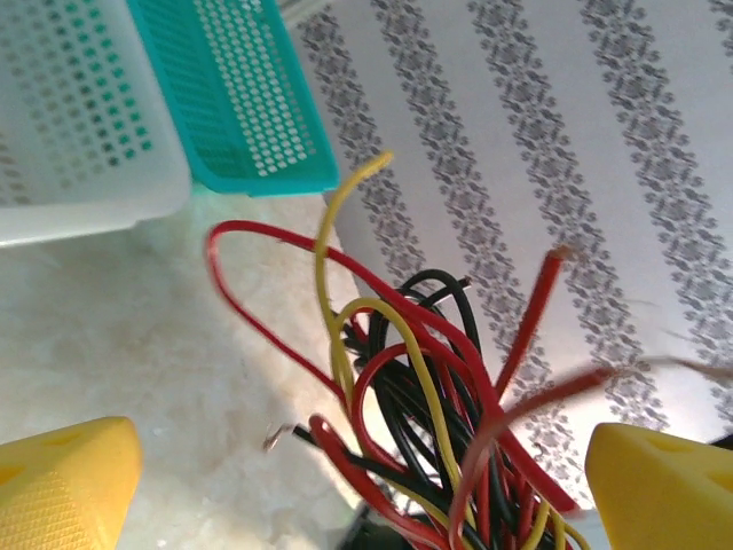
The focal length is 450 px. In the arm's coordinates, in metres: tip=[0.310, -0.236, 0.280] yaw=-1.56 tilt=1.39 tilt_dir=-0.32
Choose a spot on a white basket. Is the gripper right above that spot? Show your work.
White basket: pixel (93, 159)
Spot straight below the gripper: left of the image
Gap right in the image: about -0.023 m, ignoring height (the point only appears right of the landing spot because of the viewpoint)
Gap up in the image: about 0.232 m
Image right, in the arm's axes = (cos(yaw), sin(yaw)) = (cos(-1.56), sin(-1.56)) = (0.011, -1.000)
Image up, in the arm's axes = (-sin(yaw), cos(yaw)) = (1.000, 0.011)
Move = gap right * image right + gap up * image up = -0.023 * (0.011, -1.000) + 0.232 * (1.000, 0.011) = (0.232, 0.026) m
Target = tip + move = (0.310, -0.236) + (0.232, 0.026) = (0.542, -0.210) m
Distance to move = sqrt(0.232^2 + 0.026^2) = 0.233 m
Lined up (within 0.02 m)? 0.233 >= 0.02, so no
